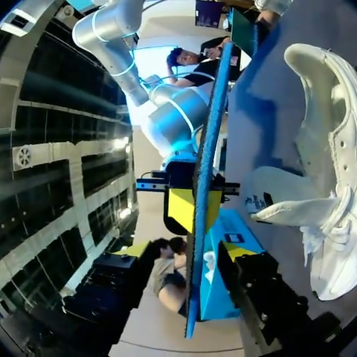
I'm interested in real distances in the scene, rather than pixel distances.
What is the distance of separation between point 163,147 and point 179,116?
3.05 inches

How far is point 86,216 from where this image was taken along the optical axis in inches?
182.96

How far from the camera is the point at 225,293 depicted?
13.36 inches

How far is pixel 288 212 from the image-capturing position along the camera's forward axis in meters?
0.073

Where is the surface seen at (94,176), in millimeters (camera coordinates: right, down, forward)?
(-3032, -107, 5134)

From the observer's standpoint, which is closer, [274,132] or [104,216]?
[274,132]

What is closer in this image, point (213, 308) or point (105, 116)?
point (213, 308)

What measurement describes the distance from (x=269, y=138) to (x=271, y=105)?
0.096 metres

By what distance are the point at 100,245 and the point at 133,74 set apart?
633.1 centimetres

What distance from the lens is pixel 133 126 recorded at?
7.203ft

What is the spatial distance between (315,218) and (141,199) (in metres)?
2.769

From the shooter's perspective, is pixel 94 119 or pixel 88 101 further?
pixel 94 119

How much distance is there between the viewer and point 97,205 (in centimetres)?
527.6

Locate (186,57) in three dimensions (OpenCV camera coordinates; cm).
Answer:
(5.6, -111.0, 113.1)

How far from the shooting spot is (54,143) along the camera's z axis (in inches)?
127.99

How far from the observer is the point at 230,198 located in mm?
770

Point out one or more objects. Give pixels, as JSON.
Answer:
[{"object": "insole", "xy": [206, 172]}, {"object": "shoe", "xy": [336, 186]}]

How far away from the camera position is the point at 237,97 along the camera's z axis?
68.2 cm
